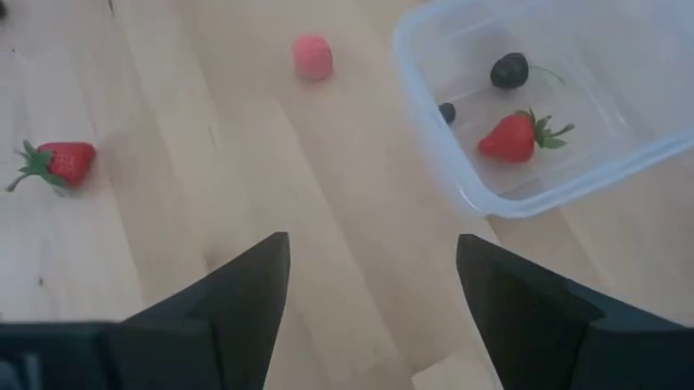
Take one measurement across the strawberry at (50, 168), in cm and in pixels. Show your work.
Actual size ≈ 2.9 cm
Edges: (50, 183), (51, 143)
Size in pixels = sqrt((51 - 50)^2 + (183 - 143)^2) = 40 px
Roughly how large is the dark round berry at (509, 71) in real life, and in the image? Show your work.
Actual size ≈ 2.6 cm
Edges: (491, 71), (528, 71)
Size in pixels = 528 - 491 = 37 px
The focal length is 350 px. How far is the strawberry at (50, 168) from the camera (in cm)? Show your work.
Depth = focal length * actual size / size in pixels = 350 * 2.9 / 40 = 25.4 cm
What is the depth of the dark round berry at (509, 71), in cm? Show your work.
Depth = focal length * actual size / size in pixels = 350 * 2.6 / 37 = 24.6 cm
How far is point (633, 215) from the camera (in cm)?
24.1
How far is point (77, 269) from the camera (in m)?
0.247
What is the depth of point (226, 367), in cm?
6.2
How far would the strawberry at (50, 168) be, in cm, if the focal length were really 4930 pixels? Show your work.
Depth = focal length * actual size / size in pixels = 4930 * 2.9 / 40 = 357.4 cm
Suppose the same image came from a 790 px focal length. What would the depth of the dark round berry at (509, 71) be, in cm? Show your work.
Depth = focal length * actual size / size in pixels = 790 * 2.6 / 37 = 55.5 cm
